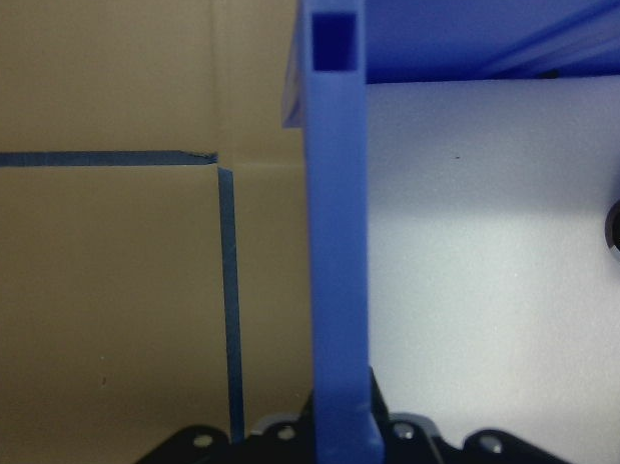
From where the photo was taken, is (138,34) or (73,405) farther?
(73,405)

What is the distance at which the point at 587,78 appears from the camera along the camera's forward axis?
28.0cm

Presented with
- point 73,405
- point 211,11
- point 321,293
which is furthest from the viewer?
point 73,405

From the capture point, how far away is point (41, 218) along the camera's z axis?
1.058 feet

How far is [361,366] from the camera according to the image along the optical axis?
10.0 centimetres

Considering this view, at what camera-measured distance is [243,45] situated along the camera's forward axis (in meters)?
0.304

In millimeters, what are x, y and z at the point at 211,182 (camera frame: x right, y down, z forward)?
(-67, -34, 316)

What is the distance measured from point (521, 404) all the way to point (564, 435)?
0.128 ft

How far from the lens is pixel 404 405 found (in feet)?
1.023

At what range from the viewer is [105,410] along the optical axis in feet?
1.118

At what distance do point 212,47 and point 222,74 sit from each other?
0.019 metres

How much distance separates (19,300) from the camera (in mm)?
331

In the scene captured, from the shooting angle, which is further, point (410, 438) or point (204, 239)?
point (204, 239)

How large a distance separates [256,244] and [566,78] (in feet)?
0.728

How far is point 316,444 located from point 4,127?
0.321 meters

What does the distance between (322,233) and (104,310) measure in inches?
11.25

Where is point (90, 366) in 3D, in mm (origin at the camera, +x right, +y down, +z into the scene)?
(-159, 98, 337)

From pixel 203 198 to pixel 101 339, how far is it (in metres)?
0.127

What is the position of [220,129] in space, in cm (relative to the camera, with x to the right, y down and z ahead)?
(-6.0, -6.9, 31.2)

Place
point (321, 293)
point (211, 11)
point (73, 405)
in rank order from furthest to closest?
point (73, 405) > point (211, 11) > point (321, 293)

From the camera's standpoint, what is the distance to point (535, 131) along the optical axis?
284 millimetres

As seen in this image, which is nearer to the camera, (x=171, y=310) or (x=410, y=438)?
(x=410, y=438)

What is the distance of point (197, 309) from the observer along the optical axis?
1.078 ft
